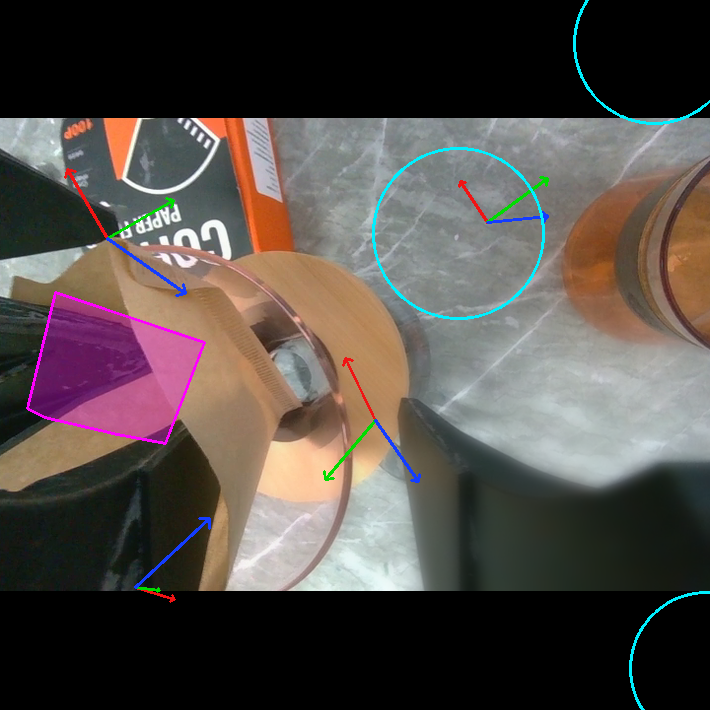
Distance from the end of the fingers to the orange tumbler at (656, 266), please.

11.5 centimetres

